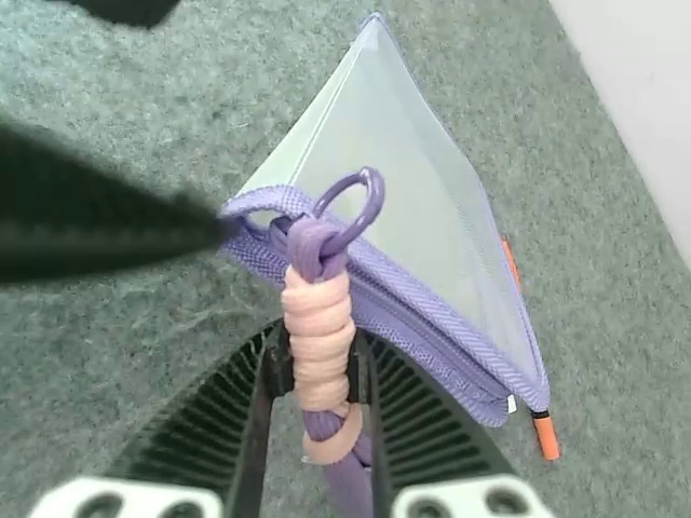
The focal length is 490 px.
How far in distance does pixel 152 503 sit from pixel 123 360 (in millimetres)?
170

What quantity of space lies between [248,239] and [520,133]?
0.292m

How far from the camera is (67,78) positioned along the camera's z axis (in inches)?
9.49

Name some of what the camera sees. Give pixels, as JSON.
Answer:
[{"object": "pull cord", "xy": [319, 291]}]

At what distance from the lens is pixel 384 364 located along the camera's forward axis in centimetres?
11.2

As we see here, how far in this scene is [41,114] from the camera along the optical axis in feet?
0.761

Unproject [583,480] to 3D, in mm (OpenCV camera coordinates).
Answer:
(146, 143, 316)

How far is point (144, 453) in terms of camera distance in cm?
8.2

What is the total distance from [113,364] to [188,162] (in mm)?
107

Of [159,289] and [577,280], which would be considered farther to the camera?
[577,280]

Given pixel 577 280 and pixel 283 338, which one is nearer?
pixel 283 338

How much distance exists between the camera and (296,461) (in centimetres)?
24.3

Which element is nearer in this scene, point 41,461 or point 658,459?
point 41,461

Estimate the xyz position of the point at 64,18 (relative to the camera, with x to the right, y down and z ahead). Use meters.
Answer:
(-0.149, -0.123, 0.247)

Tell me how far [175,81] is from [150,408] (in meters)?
0.169

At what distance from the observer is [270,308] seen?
255mm

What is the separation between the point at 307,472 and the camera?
243 millimetres

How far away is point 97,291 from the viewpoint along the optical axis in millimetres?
223
